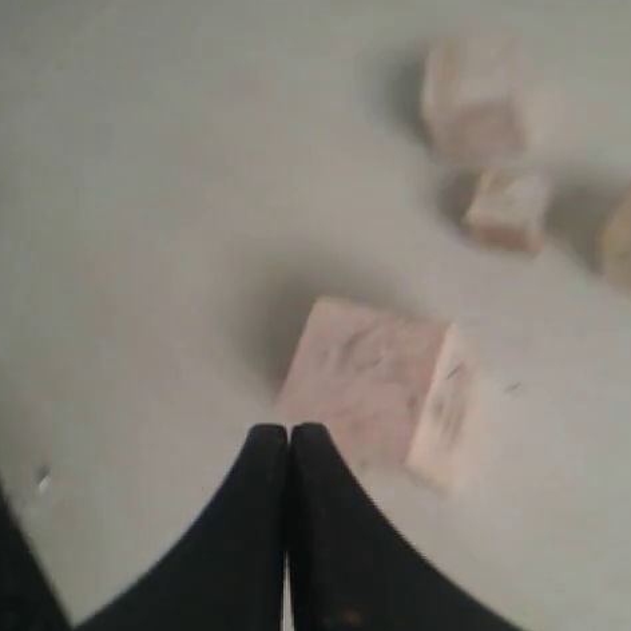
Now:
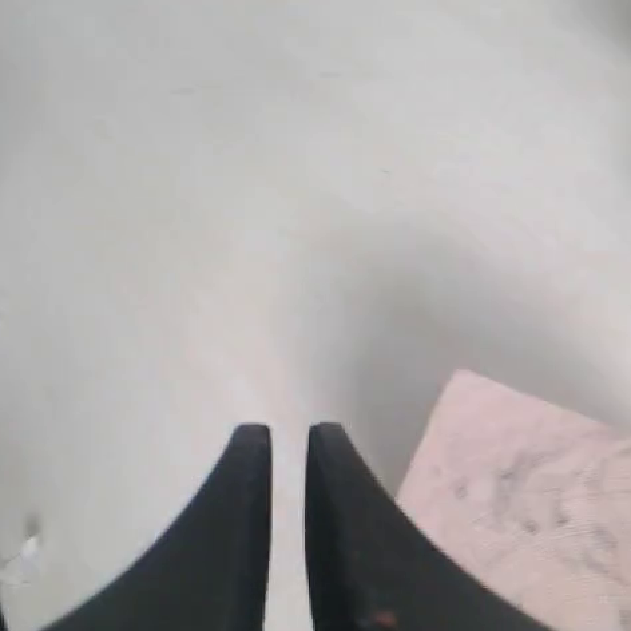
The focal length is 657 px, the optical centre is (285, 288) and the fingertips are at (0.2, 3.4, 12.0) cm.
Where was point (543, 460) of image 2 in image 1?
[365, 334]
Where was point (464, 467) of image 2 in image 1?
[325, 345]
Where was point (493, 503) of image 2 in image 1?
[341, 360]
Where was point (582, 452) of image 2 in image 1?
[384, 327]
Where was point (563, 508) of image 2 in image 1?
[376, 356]
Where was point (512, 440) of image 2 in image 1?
[349, 327]
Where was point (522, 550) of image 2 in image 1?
[357, 380]
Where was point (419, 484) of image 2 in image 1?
[302, 358]
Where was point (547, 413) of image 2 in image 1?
[365, 312]
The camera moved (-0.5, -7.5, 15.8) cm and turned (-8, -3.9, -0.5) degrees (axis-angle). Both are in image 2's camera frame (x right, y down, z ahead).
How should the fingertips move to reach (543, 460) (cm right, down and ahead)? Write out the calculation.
Match in image 1: (365, 334)
Lens distortion: small
Corrected for the turn = (365, 334) rotated by (8, 3.9, 0.5) degrees = (411, 243)
Parallax in y = 243 - 460 = -217 px
Pixels from centre = 243 - 288 = -45 px
Depth = (focal length × move down - pixels from centre × move ahead) / parallax = (657 × (-7.5) - (-45) × 15.8) / (-217) = (-4927.5 - (-711)) / (-217) = -4216.5 / (-217) = 19.4 cm
Right of the camera = (x - centre x) × depth / focal length = (543 - 285) × 19.4 / 657 = 7.6 cm
Down from the camera = (y - centre y) × depth / focal length = (460 - 288) × 19.4 / 657 = 5.1 cm
From the fingertips = (right, down, depth) - fingertips = (7.6, 5.1, 19.4) - (0.2, 3.4, 12.0) = (7.4, 1.7, 7.4) cm
Between the fingers? no
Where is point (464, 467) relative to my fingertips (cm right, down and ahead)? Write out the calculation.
Match in image 1: (325, 345)
Lens distortion: small
Corrected for the turn = (325, 345) rotated by (8, 3.9, 0.5) degrees = (370, 254)
Parallax in y = 254 - 467 = -213 px
Pixels from centre = 254 - 288 = -34 px
Depth = (focal length × move down - pixels from centre × move ahead) / parallax = (657 × (-7.5) - (-34) × 15.8) / (-213) = (-4927.5 - (-537.2)) / (-213) = -4390.3 / (-213) = 20.6 cm
Right of the camera = (x - centre x) × depth / focal length = (464 - 285) × 20.6 / 657 = 5.6 cm
Down from the camera = (y - centre y) × depth / focal length = (467 - 288) × 20.6 / 657 = 5.6 cm
From the fingertips = (right, down, depth) - fingertips = (5.6, 5.6, 20.6) - (0.2, 3.4, 12.0) = (5.4, 2.2, 8.6) cm
Between the fingers? no
